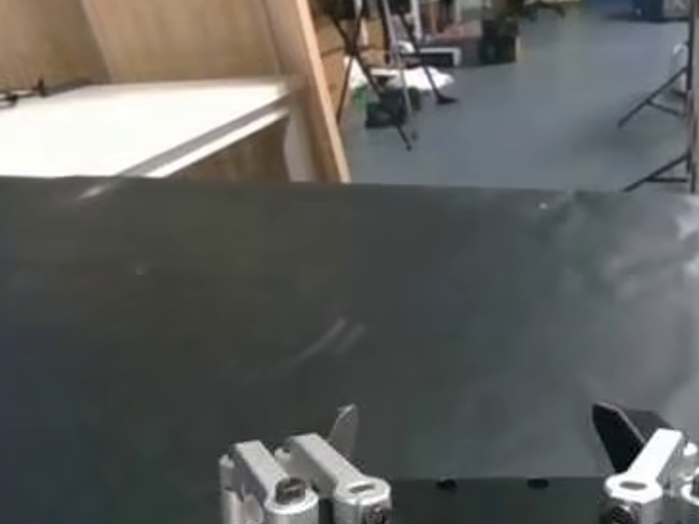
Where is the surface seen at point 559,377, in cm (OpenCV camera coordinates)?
(11.6, 6.4, 33.7)

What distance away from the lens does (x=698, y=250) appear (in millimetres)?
416

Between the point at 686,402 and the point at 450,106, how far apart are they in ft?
12.667

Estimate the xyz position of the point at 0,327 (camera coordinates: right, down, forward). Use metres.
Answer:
(-0.265, 0.051, 0.531)

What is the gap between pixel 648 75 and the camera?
3834mm

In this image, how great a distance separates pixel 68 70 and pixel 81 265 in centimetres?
157.3

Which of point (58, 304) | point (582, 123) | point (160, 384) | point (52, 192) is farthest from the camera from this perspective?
point (582, 123)

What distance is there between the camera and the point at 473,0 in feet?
19.721

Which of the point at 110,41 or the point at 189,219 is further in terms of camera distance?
the point at 110,41

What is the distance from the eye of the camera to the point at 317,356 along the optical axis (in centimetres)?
40.4

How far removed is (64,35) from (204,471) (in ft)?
6.181

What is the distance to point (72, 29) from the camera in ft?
6.192

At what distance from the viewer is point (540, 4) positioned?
6.393m

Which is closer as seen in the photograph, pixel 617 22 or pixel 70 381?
pixel 70 381

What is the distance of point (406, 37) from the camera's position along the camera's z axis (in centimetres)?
480.7

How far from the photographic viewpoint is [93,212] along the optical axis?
0.741 m

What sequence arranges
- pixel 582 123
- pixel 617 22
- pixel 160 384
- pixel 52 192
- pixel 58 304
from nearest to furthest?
pixel 160 384
pixel 58 304
pixel 52 192
pixel 582 123
pixel 617 22

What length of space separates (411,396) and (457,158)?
112.99 inches

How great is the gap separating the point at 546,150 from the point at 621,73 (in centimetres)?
149.9

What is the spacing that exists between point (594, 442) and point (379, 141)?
3375mm

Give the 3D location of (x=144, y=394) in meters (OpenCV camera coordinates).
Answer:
(-0.123, 0.081, 0.409)

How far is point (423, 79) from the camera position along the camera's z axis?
441.8 centimetres

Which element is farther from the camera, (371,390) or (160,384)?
(160,384)
